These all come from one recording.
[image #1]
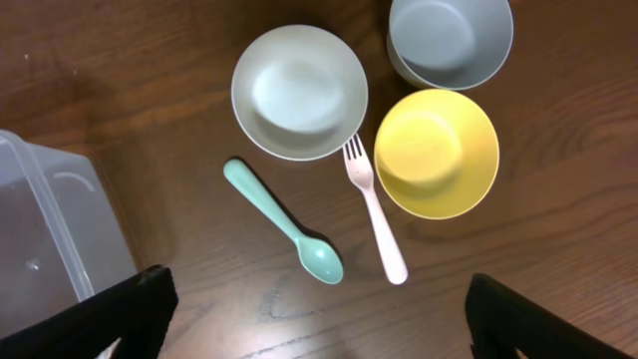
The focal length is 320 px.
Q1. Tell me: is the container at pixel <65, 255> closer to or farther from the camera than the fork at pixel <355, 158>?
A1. closer

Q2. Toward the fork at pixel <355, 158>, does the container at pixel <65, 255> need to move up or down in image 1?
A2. up

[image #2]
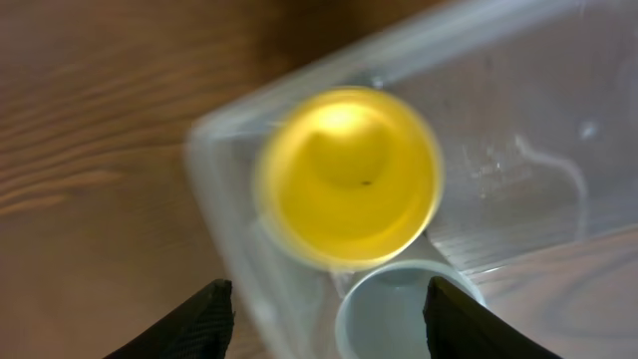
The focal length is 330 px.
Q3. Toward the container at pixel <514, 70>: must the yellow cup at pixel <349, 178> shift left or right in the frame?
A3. right

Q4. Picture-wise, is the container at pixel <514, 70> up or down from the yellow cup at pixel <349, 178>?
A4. up

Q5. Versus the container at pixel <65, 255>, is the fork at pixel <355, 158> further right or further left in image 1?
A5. right

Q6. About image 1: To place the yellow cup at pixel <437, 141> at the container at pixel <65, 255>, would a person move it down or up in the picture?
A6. down

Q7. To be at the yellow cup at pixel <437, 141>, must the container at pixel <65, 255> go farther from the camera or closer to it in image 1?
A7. farther

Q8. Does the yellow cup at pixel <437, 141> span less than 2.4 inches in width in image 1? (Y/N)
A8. N

